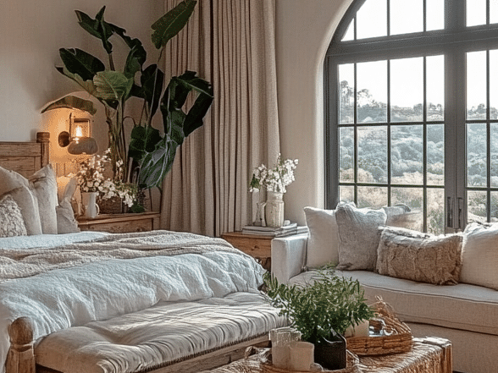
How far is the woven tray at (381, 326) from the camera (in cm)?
310.5
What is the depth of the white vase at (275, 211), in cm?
582.8
